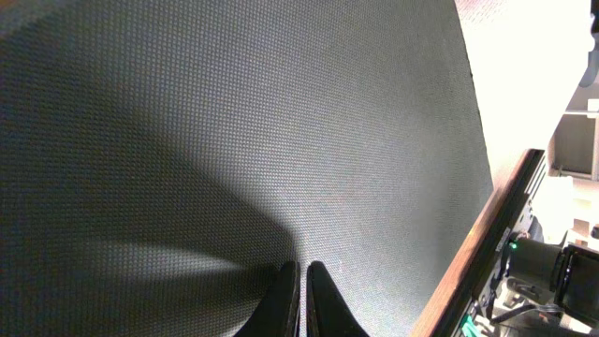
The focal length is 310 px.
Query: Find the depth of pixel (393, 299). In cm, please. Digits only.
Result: 14.2
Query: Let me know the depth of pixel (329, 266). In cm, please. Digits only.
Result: 11.1
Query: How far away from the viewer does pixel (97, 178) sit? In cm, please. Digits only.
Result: 6.7
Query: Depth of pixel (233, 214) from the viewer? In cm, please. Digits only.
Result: 8.6
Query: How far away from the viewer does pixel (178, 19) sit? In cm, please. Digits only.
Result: 6.9
